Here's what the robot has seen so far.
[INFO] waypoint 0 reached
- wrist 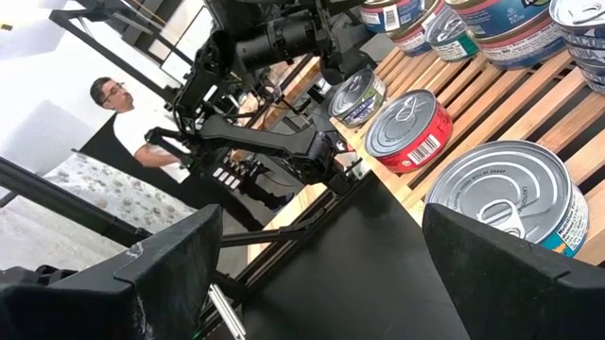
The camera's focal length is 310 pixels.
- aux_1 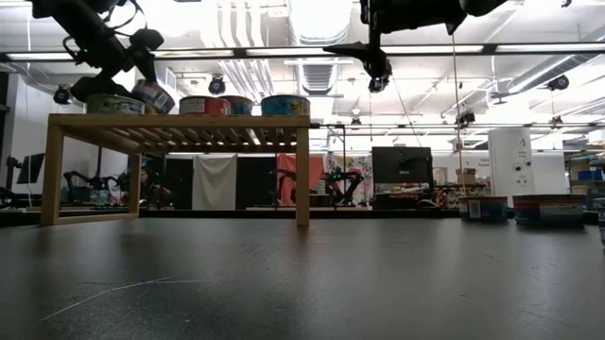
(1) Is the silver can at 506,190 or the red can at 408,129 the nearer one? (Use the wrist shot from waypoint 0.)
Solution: The silver can
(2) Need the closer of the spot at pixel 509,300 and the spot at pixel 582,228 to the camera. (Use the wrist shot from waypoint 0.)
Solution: The spot at pixel 509,300
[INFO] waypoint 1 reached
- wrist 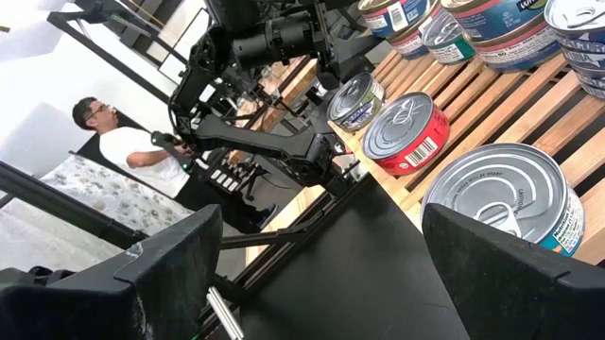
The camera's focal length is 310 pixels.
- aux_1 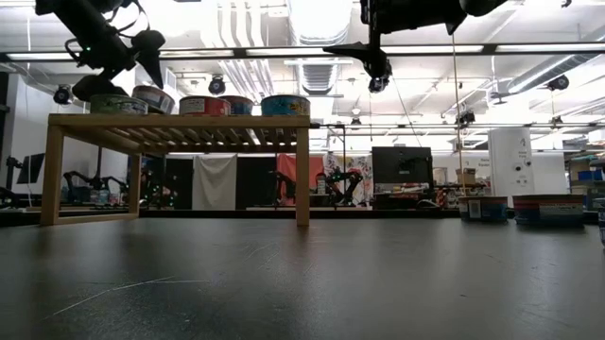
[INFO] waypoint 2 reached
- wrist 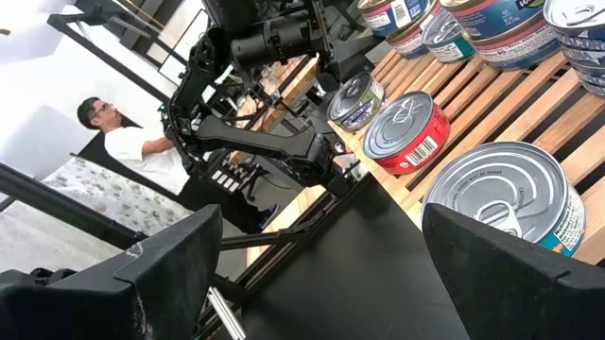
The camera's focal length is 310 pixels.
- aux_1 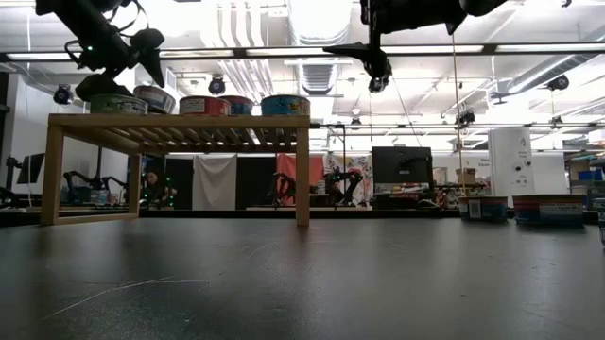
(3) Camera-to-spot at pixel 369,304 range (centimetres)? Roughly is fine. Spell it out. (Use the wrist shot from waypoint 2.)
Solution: Forty-six centimetres
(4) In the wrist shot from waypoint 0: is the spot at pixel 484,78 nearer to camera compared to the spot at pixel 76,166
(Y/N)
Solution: Y
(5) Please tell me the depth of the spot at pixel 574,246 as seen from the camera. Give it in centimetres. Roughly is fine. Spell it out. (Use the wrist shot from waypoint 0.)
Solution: Sixteen centimetres
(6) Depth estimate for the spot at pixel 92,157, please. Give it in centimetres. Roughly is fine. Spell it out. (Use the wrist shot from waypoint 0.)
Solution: Three hundred thirty-five centimetres
